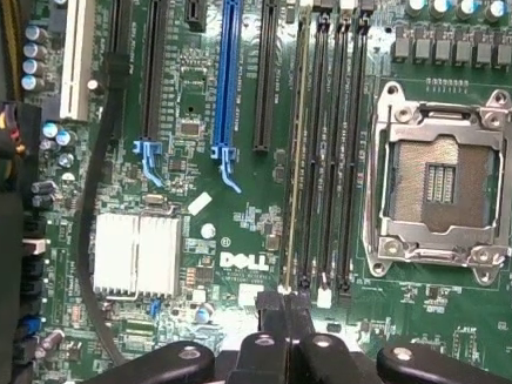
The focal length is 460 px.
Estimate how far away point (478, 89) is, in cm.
24.4
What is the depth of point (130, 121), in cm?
25.7
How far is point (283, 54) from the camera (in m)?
0.250
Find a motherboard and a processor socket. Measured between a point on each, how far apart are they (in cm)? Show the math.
Motherboard: at (323, 139), depth ≈ 24.8 cm
Processor socket: at (446, 172), depth ≈ 24.4 cm
Difference in the image plane ≈ 6.7 cm
Depth difference = 24.8 − 24.4 = 0.4 cm
Total distance = √(difference in the image plane² + depth difference²) = √(6.7² + 0.4²) = 6.7 cm
